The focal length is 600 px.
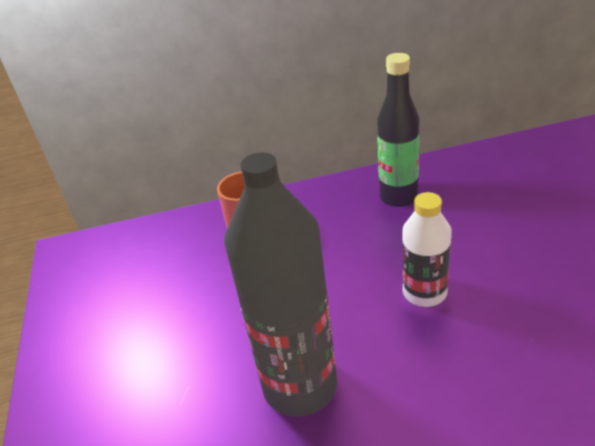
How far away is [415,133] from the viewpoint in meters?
0.850

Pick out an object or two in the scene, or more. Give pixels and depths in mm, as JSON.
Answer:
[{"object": "bottle", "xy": [282, 290], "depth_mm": 539}]

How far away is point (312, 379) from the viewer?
0.632m

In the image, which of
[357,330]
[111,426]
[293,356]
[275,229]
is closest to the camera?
[275,229]

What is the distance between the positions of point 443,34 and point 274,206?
2.711ft

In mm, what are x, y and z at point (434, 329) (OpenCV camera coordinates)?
(168, 131, 737)

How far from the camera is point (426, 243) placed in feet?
2.296

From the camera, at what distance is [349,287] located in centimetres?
80.8

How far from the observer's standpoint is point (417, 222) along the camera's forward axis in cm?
70.0

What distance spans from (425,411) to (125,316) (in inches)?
16.18

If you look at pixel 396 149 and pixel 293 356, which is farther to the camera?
pixel 396 149

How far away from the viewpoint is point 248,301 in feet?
1.844

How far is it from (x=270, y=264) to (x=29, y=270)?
1846 mm

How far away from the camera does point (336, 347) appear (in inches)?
28.91

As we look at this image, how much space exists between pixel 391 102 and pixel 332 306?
290 millimetres

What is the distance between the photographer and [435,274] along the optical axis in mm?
731

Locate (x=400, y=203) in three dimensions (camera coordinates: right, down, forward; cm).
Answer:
(15.8, -2.9, 92.0)
